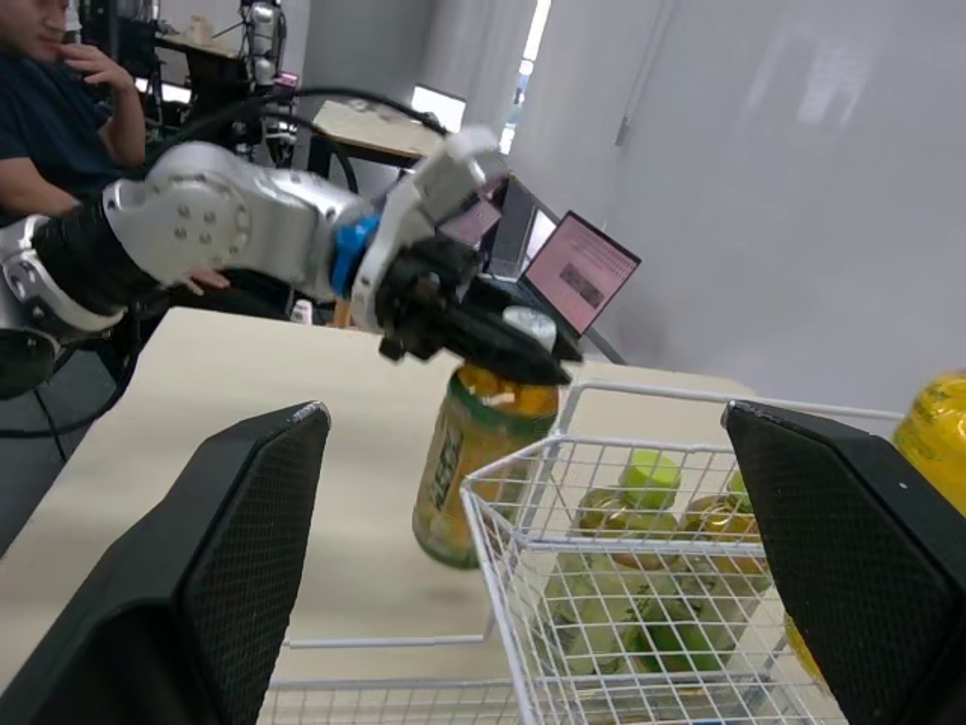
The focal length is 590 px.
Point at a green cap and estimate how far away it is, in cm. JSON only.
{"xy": [652, 476], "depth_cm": 30.4}
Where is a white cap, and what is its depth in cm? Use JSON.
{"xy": [529, 320], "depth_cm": 30.9}
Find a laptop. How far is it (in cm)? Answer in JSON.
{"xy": [578, 271], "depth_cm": 117.3}
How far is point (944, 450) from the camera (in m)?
0.173
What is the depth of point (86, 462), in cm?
41.9
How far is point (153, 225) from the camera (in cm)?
29.2
